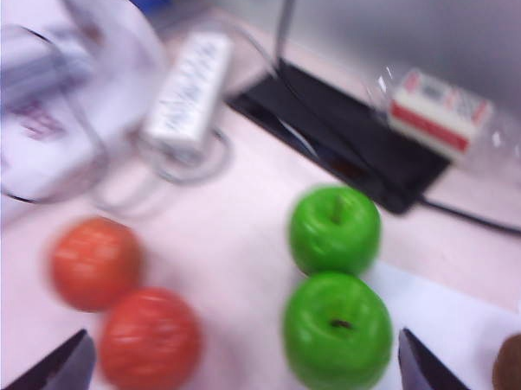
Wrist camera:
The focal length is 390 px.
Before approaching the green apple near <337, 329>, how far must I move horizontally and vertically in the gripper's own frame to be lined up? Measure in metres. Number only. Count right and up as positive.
(0.043, -0.132)

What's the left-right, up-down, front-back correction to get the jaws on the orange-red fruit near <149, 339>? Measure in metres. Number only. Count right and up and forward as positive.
(-0.080, -0.141, 0.102)

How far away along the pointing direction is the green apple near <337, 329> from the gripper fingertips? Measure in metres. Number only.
0.105

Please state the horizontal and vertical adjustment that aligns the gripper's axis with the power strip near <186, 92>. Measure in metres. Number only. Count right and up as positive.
(-0.109, -0.068)

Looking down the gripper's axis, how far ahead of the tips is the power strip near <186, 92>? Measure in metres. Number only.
0.377

